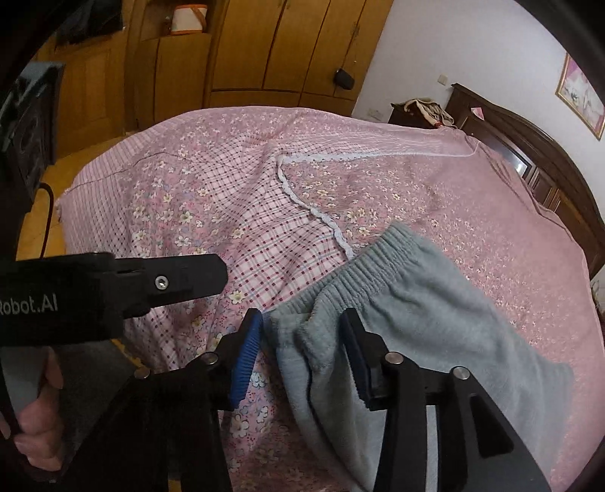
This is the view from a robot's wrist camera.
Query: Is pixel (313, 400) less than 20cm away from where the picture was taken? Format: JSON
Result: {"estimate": true}
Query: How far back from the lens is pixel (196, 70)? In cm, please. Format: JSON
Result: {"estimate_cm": 112.1}
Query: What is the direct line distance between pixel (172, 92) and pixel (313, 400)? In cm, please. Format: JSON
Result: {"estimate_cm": 186.2}
